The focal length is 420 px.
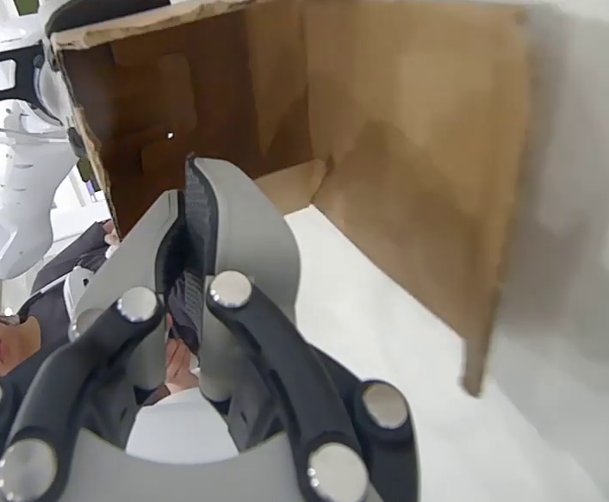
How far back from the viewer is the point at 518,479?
5.04 inches

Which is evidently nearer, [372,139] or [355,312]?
[372,139]

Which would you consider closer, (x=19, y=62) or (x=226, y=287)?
(x=226, y=287)

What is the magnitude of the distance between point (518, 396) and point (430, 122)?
2.69 inches

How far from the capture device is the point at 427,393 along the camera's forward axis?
0.159 m

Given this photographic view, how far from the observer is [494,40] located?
3.01 inches

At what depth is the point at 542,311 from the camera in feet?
0.315

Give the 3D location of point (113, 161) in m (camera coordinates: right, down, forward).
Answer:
(-0.072, -0.033, 0.140)

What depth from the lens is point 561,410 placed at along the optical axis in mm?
102

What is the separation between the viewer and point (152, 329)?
0.079m

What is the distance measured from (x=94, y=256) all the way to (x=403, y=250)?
0.954 meters

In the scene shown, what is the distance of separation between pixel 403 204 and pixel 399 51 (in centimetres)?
4.2

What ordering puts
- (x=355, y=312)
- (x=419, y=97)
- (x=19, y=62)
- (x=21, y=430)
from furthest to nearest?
1. (x=19, y=62)
2. (x=355, y=312)
3. (x=419, y=97)
4. (x=21, y=430)

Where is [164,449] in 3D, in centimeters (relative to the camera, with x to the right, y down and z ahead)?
(-14.5, 20.5, 42.4)

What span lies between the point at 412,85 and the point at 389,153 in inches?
0.86

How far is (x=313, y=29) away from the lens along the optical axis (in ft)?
0.407

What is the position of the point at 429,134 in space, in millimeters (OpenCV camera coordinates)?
(28, -27, 102)

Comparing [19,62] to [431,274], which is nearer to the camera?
[431,274]

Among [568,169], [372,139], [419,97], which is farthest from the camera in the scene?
[372,139]

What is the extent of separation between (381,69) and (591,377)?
78 millimetres

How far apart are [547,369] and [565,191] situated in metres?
0.042

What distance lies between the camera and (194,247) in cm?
10.8

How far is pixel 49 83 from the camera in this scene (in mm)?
219
